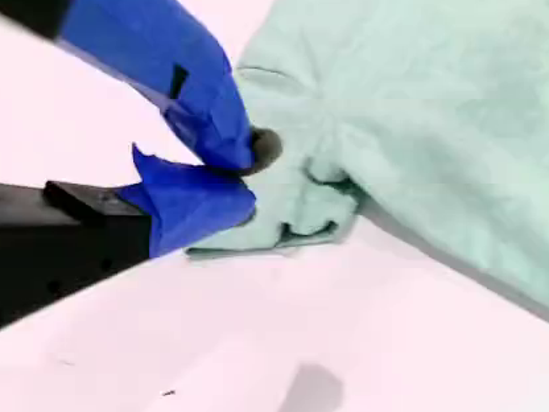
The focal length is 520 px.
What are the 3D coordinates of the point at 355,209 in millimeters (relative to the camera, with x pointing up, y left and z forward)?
(-1, -27, 176)

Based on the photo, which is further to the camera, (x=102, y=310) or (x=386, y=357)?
(x=102, y=310)

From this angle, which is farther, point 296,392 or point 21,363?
point 21,363

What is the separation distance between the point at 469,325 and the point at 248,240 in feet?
0.269

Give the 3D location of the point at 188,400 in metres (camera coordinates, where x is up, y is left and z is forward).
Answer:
(-0.063, 0.028, 0.164)

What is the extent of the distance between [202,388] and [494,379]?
8.8 centimetres

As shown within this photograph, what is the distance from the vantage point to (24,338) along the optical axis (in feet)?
0.723

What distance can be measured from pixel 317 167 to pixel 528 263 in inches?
3.17

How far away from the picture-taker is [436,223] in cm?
15.6

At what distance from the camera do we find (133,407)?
0.173 m

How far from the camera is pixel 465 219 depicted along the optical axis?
0.498ft

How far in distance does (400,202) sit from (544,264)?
4.7 centimetres

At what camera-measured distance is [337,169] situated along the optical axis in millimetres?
186

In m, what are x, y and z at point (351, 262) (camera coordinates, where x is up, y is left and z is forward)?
(-0.018, -0.024, 0.165)

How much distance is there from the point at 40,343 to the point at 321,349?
0.423 feet

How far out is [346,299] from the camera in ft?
0.517

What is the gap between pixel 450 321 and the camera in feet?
0.456

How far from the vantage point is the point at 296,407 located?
14.5 cm

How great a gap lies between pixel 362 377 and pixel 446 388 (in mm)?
23

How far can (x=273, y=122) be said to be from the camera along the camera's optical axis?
215mm
